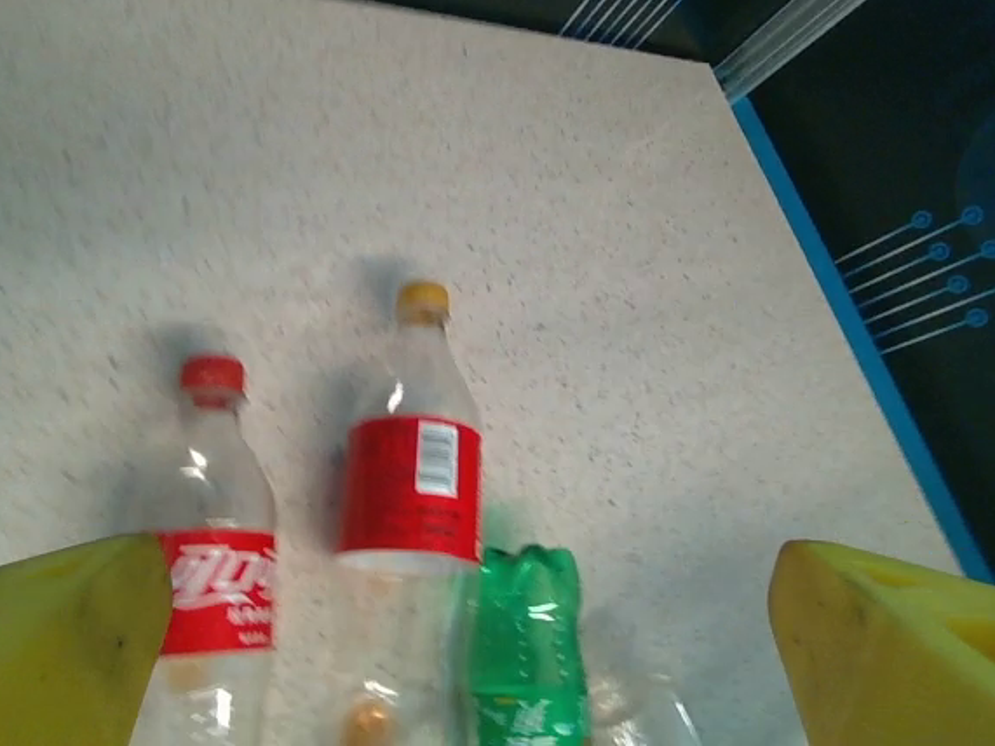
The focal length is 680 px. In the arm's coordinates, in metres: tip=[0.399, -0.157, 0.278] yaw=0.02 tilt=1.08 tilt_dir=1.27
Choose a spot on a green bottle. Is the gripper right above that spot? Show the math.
Green bottle: at (525, 685)
Where the gripper would land: (184, 654)
Gap right in the picture ≈ 0.155 m
Gap up in the picture ≈ -0.006 m
Picture right, in the arm's axes = (cos(yaw), sin(yaw)) = (cos(0.02), sin(0.02)) = (1.000, 0.020)
Picture up, in the arm's axes = (-sin(yaw), cos(yaw)) = (-0.020, 1.000)
Move = gap right × picture right + gap up × picture up = 0.155 × (1.000, 0.020) + (-0.006) × (-0.020, 1.000) = (0.155, -0.003) m
New position = tip + move = (0.399, -0.157) + (0.155, -0.003) = (0.554, -0.160) m
Distance to move = √(0.155² + (-0.003)²) = 0.155 m
Lined up (within 0.02 m)? 0.155 ≥ 0.02, so no
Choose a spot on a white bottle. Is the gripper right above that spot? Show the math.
White bottle: at (208, 506)
Where the gripper would land: (184, 654)
Gap right in the picture ≈ -0.002 m
Gap up in the picture ≈ 0.054 m
Picture right, in the arm's axes = (cos(yaw), sin(yaw)) = (cos(0.02), sin(0.02)) = (1.000, 0.020)
Picture up, in the arm's axes = (-sin(yaw), cos(yaw)) = (-0.020, 1.000)
Move = gap right × picture right + gap up × picture up = -0.002 × (1.000, 0.020) + 0.054 × (-0.020, 1.000) = (-0.003, 0.054) m
New position = tip + move = (0.399, -0.157) + (-0.003, 0.054) = (0.396, -0.103) m
Distance to move = √((-0.003)² + 0.054²) = 0.054 m
Lined up (within 0.02 m)? 0.054 ≥ 0.02, so no
